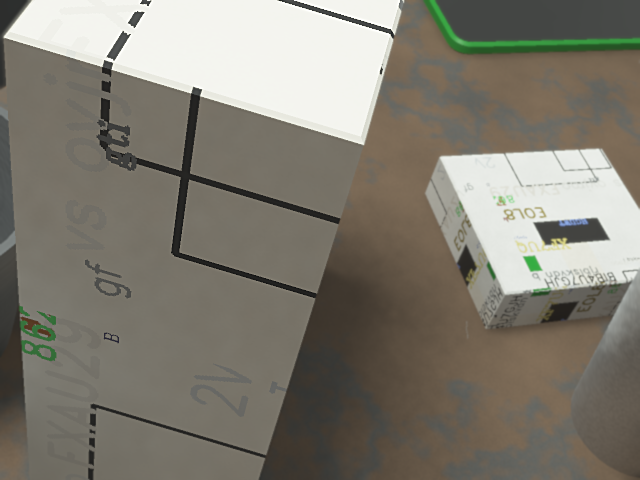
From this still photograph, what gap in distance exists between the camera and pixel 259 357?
0.195 metres

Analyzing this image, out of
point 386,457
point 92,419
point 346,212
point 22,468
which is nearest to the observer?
point 92,419

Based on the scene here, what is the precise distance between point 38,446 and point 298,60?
0.136 metres

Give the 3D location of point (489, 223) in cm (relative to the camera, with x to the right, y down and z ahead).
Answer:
(7.2, -0.7, 40.8)

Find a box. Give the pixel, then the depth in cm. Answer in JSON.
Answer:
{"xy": [538, 233], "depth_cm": 41.0}

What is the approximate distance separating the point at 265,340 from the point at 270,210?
0.121 feet

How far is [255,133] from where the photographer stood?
152 mm

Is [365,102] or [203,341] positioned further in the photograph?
[203,341]

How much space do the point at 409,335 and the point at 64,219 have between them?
0.770 feet

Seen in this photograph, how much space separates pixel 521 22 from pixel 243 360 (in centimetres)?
40.3

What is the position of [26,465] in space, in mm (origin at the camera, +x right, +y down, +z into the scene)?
(-99, 76, 323)

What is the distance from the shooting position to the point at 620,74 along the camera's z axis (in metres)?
0.548

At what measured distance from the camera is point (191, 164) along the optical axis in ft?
0.526

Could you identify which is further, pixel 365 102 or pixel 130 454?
pixel 130 454

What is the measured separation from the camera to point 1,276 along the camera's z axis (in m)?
0.293

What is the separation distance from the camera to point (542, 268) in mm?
397

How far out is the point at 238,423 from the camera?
215mm

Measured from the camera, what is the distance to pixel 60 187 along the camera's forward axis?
171 millimetres
